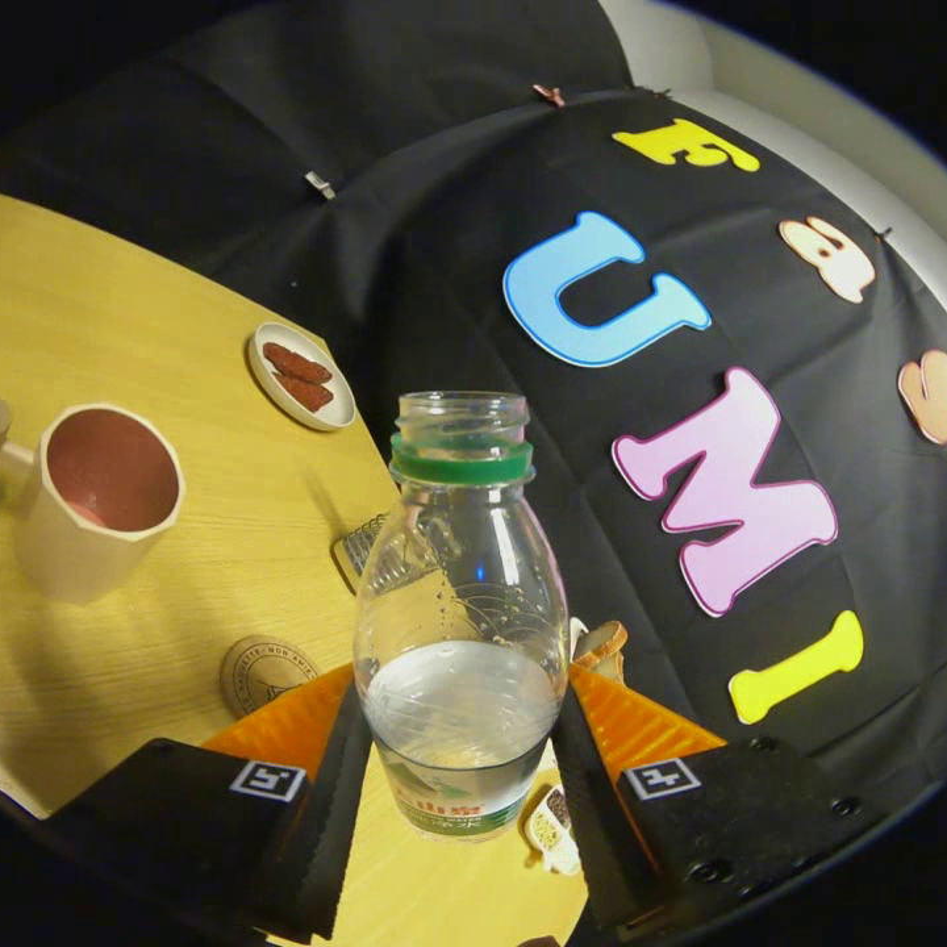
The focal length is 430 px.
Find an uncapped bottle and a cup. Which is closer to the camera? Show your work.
Uncapped bottle: at (459, 605), depth ≈ 9.4 cm
Cup: at (96, 504), depth ≈ 18.9 cm
Depths: 9.4 < 18.9
Answer: uncapped bottle
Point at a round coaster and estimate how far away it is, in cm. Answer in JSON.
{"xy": [266, 672], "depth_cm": 25.2}
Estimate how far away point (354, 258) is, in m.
0.819
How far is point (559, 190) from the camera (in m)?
0.663
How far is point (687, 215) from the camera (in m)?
0.588
